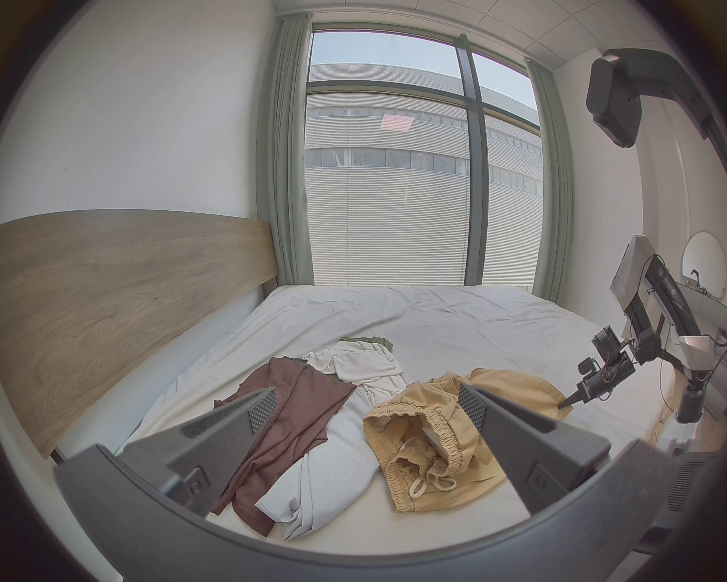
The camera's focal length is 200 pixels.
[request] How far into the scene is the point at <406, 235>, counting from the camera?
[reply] 1.51 m
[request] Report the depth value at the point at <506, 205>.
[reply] 1.41 m
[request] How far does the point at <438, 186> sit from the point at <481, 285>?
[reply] 0.88 m
